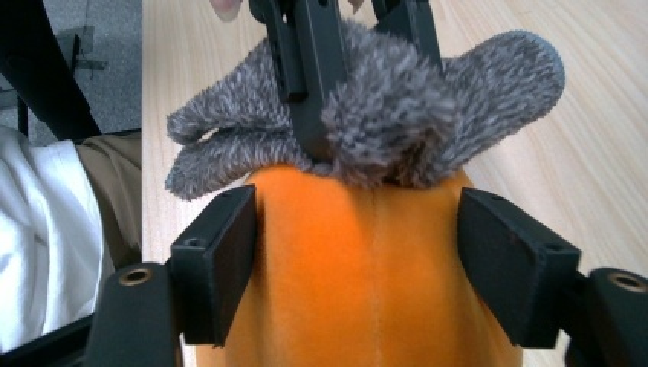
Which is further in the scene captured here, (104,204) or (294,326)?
(104,204)

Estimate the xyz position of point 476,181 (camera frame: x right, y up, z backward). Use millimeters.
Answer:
(100, 2, -218)

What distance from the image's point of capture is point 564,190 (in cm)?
21.6

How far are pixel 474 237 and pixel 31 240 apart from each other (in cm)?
29.8

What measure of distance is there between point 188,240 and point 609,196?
0.258m

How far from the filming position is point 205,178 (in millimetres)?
120

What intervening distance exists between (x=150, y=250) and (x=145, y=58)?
16.1 cm

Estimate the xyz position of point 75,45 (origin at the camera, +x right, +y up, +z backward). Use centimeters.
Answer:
(-89.2, 49.7, -118.5)

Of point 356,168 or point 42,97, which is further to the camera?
point 42,97

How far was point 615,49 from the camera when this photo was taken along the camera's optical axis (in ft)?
0.901

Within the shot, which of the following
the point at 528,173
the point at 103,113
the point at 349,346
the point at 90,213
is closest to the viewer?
the point at 349,346

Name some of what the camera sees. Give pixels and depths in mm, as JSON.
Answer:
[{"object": "orange plush pumpkin", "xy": [367, 260], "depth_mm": 95}]

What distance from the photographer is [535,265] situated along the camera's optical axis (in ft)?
0.206

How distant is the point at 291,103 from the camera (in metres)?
0.095

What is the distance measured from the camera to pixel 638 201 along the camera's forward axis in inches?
8.35

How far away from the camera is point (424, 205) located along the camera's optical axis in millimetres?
101

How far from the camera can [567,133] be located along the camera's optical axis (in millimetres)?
236

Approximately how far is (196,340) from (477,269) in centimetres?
6.6
